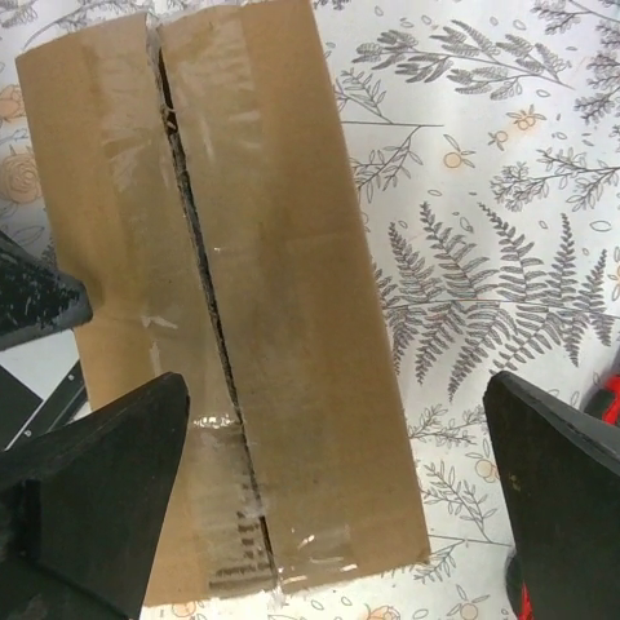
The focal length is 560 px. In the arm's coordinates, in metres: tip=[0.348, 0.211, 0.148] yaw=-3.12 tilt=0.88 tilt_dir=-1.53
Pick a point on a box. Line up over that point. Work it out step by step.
Box: at (182, 109)
Going straight down, the gripper lands at: (338, 377)
Offset right in the picture ~ -0.045 m
Offset up in the picture ~ 0.081 m
Picture right, in the arm's axes = (cos(yaw), sin(yaw)) = (cos(-3.12), sin(-3.12)) = (-1.000, -0.022)
Picture up, in the arm's axes = (-sin(yaw), cos(yaw)) = (0.022, -1.000)
Move = offset right * picture right + offset up * picture up = -0.045 * (-1.000, -0.022) + 0.081 * (0.022, -1.000) = (0.047, -0.080) m
Target = tip + move = (0.348, 0.211) + (0.047, -0.080) = (0.395, 0.131) m
Distance to move = sqrt(0.047**2 + (-0.080)**2) = 0.093 m
Lined up before the move (within 0.02 m)? 0.093 >= 0.02, so no
